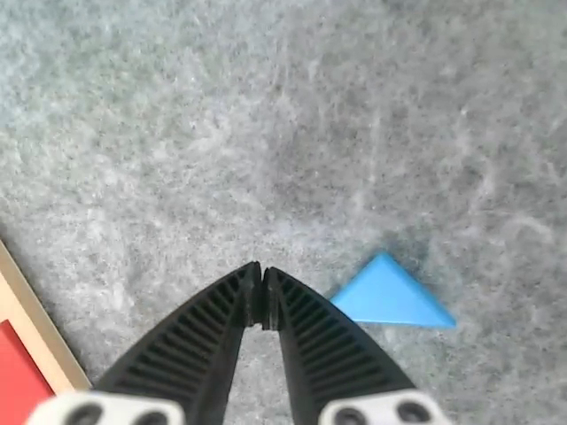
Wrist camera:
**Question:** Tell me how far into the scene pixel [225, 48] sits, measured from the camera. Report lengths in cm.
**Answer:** 14.5

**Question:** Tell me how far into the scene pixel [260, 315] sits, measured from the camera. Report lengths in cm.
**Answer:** 11.8

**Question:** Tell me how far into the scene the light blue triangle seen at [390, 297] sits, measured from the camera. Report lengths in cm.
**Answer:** 13.8

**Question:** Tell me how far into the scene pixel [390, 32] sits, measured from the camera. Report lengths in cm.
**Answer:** 13.4

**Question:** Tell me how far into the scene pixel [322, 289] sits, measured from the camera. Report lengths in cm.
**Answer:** 15.2

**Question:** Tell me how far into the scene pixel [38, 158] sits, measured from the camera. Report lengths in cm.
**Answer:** 16.4

